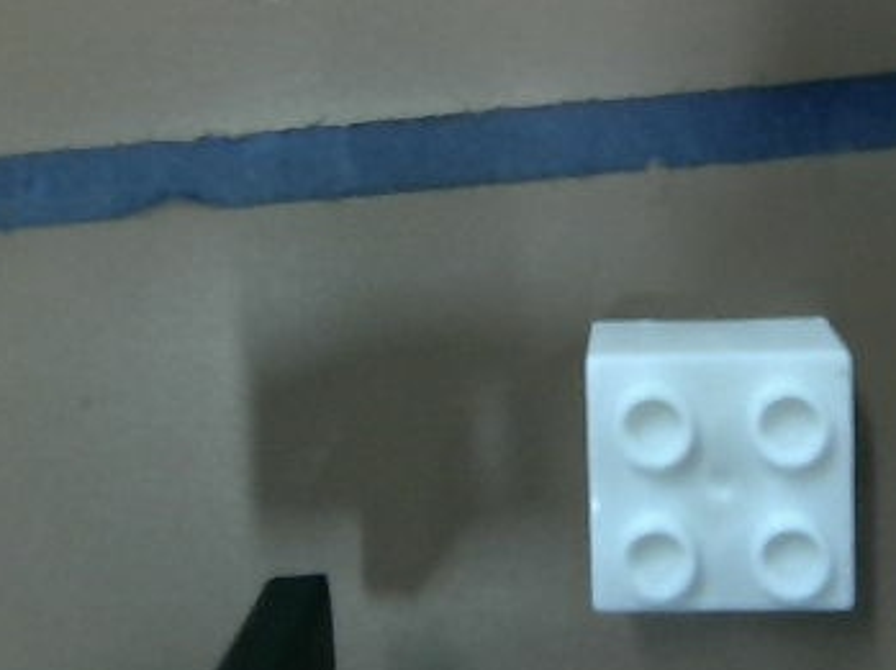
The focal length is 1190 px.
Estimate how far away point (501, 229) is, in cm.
16.6
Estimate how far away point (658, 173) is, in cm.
16.5
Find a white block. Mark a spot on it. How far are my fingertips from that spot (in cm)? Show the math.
Where the fingertips would meet: pixel (702, 585), depth ≈ 16.0 cm
White block: pixel (720, 422), depth ≈ 15.1 cm
Ahead = object depth - fingertip depth = 15.1 - 16.0 = -0.9 cm
Right of the fingertips ≈ 0.2 cm
Down from the fingertips ≈ -2.4 cm
Straight-line distance = √(ahead² + right² + down²) = √((-0.9)² + 0.2² + (-2.4)²) = 2.6 cm
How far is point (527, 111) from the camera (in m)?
0.164
